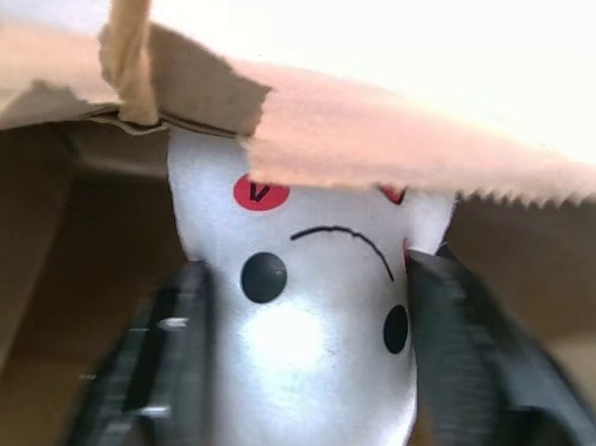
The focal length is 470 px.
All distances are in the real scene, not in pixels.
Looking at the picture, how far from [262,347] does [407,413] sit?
0.038 m

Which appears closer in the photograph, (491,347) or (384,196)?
(491,347)

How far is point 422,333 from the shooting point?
95 millimetres

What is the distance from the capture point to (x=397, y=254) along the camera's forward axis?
0.101 m

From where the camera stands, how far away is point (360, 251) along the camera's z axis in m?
0.094

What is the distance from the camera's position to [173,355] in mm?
69

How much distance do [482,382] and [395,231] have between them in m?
0.038

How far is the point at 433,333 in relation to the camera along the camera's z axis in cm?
9.0

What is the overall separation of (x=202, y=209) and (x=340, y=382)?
45 mm

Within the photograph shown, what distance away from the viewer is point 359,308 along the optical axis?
0.302 feet

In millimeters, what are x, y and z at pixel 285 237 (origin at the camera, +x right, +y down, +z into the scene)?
(-3, 3, 91)

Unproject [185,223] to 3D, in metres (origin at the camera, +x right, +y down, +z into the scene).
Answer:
(-0.026, 0.000, 0.103)

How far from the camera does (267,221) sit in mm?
92

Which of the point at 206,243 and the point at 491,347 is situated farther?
the point at 206,243

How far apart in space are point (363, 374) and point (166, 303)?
0.135 ft

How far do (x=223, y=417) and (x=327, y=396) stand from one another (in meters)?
0.022

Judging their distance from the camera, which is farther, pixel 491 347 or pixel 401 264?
pixel 401 264

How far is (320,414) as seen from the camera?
9.0 centimetres

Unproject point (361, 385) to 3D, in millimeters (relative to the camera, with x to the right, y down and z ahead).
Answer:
(12, 32, 93)

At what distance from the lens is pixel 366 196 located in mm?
98

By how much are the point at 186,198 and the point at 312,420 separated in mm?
53
